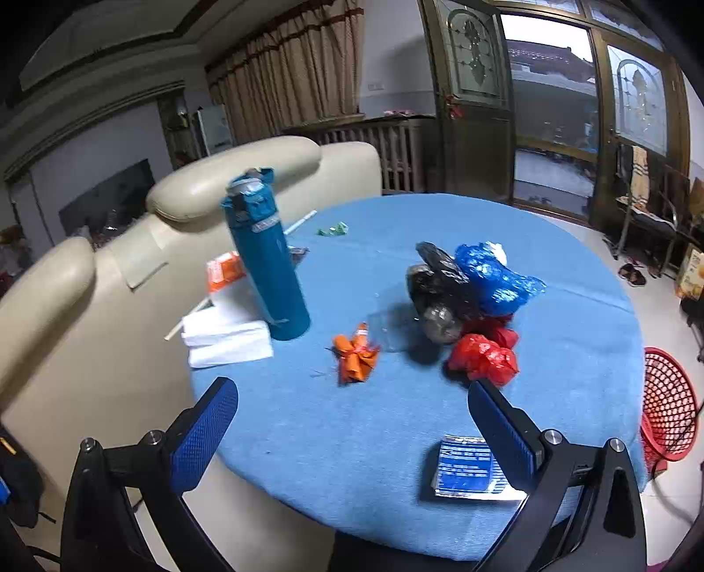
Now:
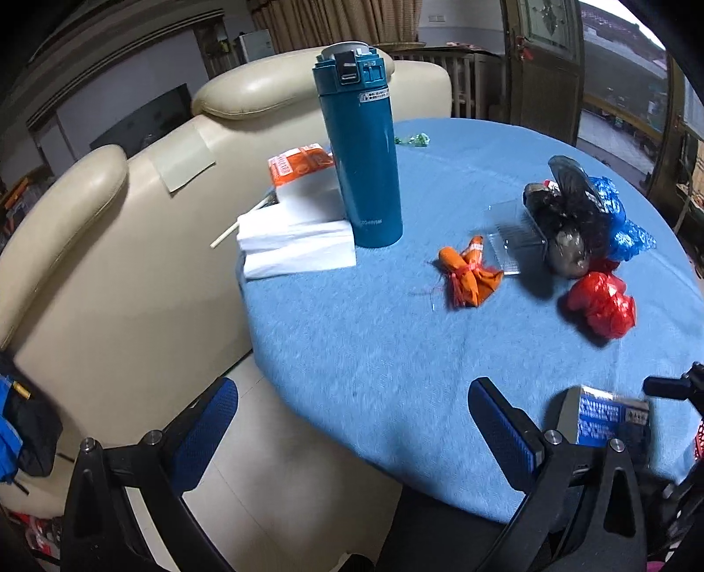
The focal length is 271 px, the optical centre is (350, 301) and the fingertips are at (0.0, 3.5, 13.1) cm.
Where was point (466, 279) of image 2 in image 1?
[349, 361]
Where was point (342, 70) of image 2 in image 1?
[237, 209]
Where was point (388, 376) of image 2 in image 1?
[291, 439]
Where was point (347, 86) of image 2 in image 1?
[241, 222]
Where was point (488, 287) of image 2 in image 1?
[367, 365]
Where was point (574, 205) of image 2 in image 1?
[438, 283]
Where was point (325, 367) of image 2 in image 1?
[248, 434]
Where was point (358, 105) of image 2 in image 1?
[253, 234]
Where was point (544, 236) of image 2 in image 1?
[417, 313]
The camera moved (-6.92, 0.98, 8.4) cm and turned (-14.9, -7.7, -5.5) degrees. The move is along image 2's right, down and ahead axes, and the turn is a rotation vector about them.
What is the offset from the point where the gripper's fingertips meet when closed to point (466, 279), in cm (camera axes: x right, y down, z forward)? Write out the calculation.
In image 1: (349, 361)
Lens distortion: too large to triangulate
Depth by eye ≈ 24.0 cm
Right of the camera ≈ 11.0 cm
Down from the camera ≈ -2.1 cm
Offset = (right, down, depth) − fingertips = (11.0, -2.1, 24.0) − (0.0, 3.5, 13.1) = (11.0, -5.6, 10.9) cm
Would the fingertips close on that exact spot? no
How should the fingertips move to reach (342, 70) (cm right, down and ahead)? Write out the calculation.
In image 1: (237, 209)
Lens distortion: too large to triangulate
Depth by eye ≈ 17.3 cm
Right of the camera ≈ -0.7 cm
Down from the camera ≈ -20.4 cm
Offset = (right, down, depth) − fingertips = (-0.7, -20.4, 17.3) − (0.0, 3.5, 13.1) = (-0.7, -23.9, 4.2) cm
Would the fingertips close on that exact spot? no
